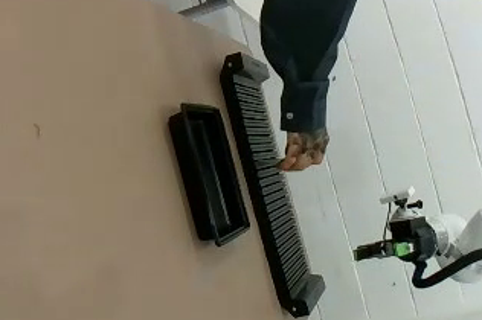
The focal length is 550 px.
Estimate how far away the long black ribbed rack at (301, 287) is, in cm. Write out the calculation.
Physical size ≈ 47.6 cm
Opposite edges: (238, 53), (306, 314)
Size in pixels = sqrt((306 - 238)^2 + (314 - 53)^2) = 270 px
Distance = focal length * physical size / size in pixels = 550 * 47.6 / 270 = 97.0 cm
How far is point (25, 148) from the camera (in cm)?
40.2
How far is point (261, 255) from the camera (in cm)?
91.7
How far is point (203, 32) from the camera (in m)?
0.90
